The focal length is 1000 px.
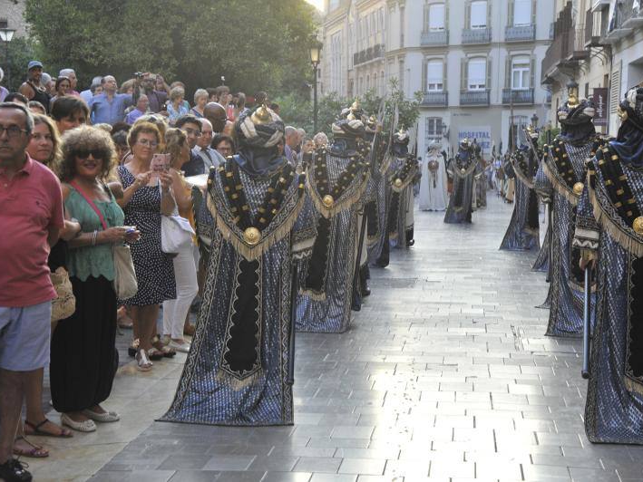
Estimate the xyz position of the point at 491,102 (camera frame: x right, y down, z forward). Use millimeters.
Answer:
(10477, -8498, 61605)

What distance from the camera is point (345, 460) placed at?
568 centimetres

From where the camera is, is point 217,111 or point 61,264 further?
point 217,111

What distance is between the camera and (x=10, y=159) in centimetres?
498

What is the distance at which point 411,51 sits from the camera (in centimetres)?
6282

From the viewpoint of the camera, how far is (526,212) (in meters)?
17.4

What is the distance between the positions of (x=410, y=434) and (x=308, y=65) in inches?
1525

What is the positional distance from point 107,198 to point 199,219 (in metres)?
0.75

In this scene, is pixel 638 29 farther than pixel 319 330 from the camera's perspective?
Yes

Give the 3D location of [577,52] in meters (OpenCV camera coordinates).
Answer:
(8.63, -6.38, 33.83)

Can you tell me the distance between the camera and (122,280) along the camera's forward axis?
6569 mm

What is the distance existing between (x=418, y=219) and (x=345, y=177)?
632 inches

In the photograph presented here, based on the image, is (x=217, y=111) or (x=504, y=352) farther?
(x=217, y=111)

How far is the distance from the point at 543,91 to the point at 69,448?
57405mm

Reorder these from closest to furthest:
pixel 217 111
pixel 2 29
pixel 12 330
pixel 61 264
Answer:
pixel 12 330 → pixel 61 264 → pixel 217 111 → pixel 2 29

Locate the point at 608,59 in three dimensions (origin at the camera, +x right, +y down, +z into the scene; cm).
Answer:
(842, -533, 2935)

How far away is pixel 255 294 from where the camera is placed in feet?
21.6

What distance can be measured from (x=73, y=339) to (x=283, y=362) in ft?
4.40

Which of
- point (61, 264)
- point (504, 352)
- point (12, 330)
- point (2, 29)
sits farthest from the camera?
point (2, 29)

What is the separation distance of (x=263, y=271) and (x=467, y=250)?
11434 millimetres

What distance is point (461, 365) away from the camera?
27.0ft

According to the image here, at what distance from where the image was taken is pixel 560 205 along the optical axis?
395 inches

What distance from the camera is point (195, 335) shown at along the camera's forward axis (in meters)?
6.64
